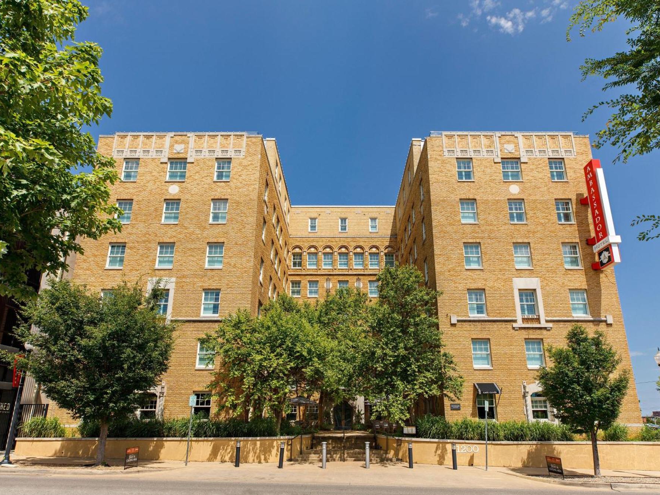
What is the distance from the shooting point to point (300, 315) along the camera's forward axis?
28.8 metres

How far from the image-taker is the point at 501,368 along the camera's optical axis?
26.4 m

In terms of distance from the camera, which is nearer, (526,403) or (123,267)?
(526,403)

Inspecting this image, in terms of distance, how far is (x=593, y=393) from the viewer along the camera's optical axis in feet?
59.0

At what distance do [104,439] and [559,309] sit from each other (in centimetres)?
2689

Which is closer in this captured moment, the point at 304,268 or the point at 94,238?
the point at 94,238

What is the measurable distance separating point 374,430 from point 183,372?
14060mm

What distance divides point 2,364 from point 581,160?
42.2m

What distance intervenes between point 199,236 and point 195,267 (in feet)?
7.51

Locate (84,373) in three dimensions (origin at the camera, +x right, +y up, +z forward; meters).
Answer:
(-10.92, -5.62, 19.46)

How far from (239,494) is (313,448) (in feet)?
43.9

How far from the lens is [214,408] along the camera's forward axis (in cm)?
2674

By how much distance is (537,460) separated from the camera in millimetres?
21061

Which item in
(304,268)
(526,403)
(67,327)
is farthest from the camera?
(304,268)

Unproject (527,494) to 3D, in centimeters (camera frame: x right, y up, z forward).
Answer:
(654, -818, 1402)

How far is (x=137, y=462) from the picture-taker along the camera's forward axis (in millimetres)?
20864

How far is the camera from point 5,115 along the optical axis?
7.38 meters

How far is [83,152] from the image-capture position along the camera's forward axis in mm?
9445

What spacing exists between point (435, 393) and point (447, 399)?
11.6ft

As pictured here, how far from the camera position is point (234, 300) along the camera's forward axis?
28981 millimetres

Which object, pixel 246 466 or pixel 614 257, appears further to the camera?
pixel 614 257

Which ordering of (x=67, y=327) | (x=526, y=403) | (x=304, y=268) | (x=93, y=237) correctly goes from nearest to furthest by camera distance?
1. (x=93, y=237)
2. (x=67, y=327)
3. (x=526, y=403)
4. (x=304, y=268)

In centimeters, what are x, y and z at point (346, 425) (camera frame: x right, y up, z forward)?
(166, -1769, 4260)
